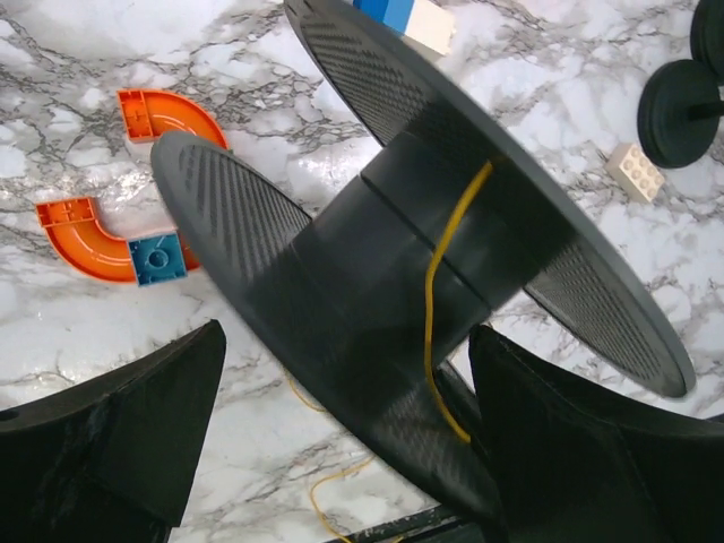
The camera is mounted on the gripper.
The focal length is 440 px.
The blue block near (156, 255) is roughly 3 centimetres across.
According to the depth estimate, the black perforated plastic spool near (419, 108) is 12 centimetres from the camera.
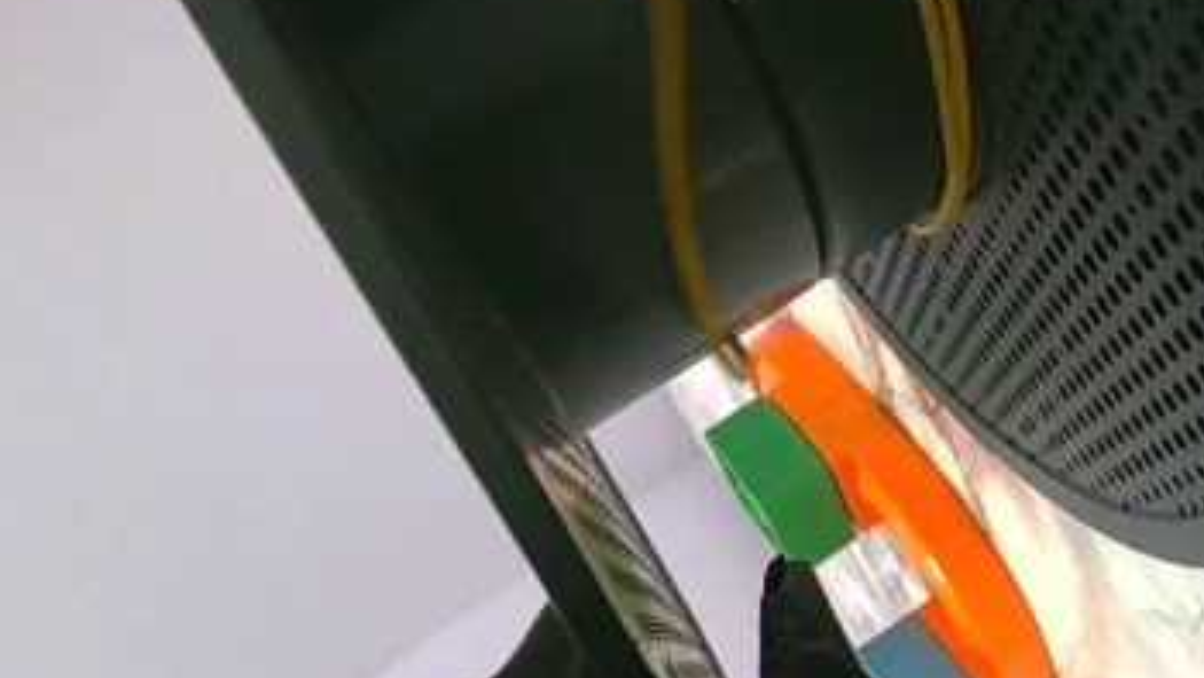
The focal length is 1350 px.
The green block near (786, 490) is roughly 2 centimetres across.
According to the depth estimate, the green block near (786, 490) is 33 centimetres from the camera.
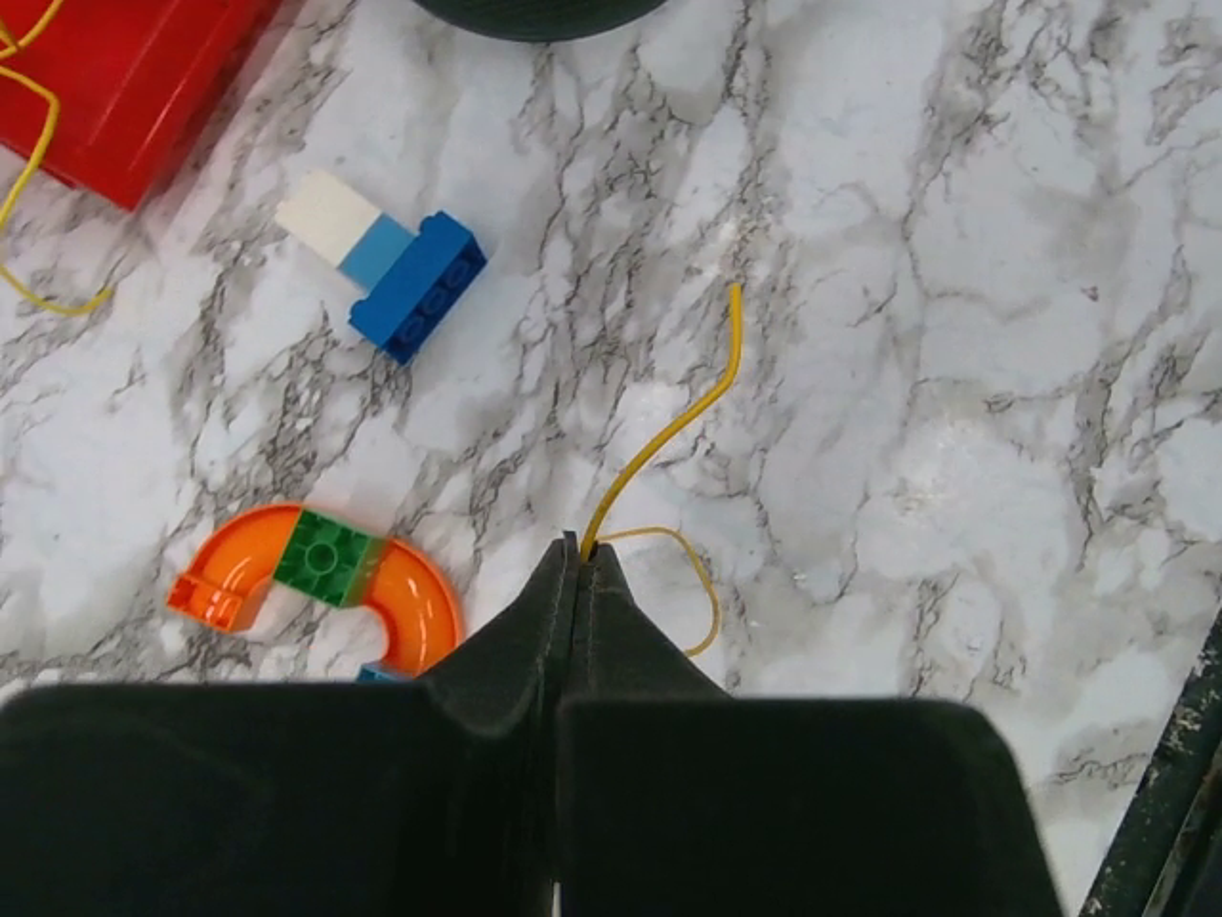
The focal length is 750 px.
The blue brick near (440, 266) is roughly 3 centimetres across.
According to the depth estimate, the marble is 33 centimetres from the camera.
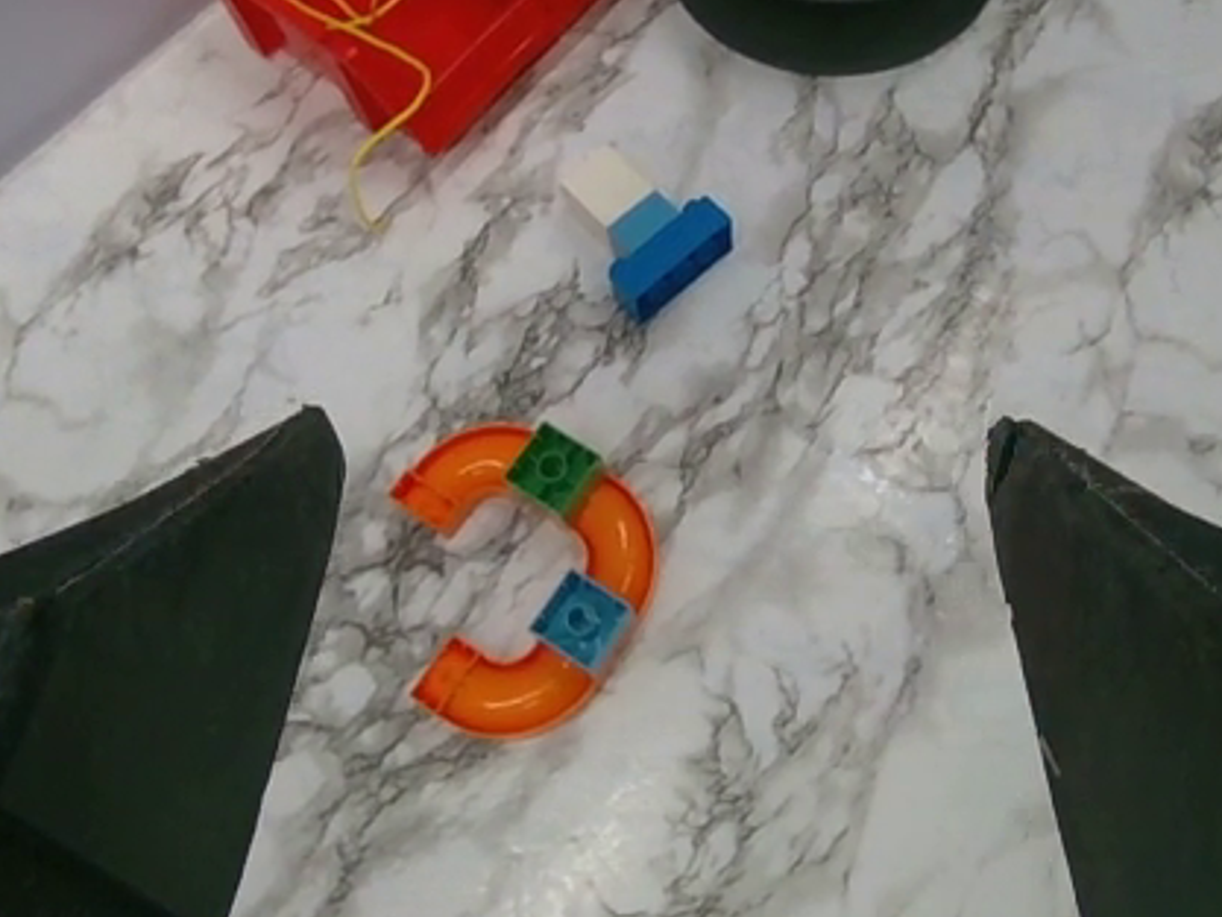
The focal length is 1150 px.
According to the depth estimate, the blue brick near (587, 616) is 49 centimetres from the camera.
